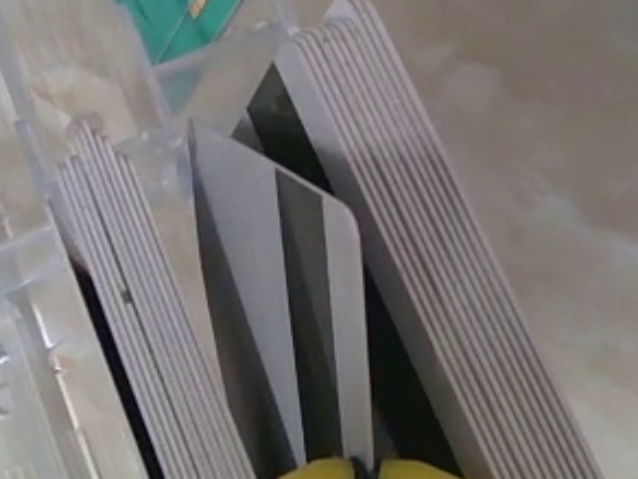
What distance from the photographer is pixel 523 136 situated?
0.216 metres

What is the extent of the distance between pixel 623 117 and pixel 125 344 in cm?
15.2

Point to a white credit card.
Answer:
(289,307)

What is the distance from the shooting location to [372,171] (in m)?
0.099

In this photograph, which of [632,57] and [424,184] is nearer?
[424,184]

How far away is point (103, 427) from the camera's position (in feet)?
0.684

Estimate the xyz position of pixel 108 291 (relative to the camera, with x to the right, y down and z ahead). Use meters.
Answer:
(-0.027, 0.007, 0.114)

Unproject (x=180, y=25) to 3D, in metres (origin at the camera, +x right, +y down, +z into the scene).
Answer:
(-0.022, -0.034, 0.136)

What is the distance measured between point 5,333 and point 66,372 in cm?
1.8

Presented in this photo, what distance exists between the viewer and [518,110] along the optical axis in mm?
218

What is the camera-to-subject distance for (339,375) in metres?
0.099

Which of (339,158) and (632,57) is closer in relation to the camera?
(339,158)

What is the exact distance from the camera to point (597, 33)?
0.724ft

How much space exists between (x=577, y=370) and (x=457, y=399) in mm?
123

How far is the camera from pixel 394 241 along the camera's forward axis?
97 mm

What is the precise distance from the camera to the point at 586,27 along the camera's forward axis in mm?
221

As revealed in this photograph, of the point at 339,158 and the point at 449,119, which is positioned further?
the point at 449,119

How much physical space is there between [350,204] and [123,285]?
3.4 centimetres
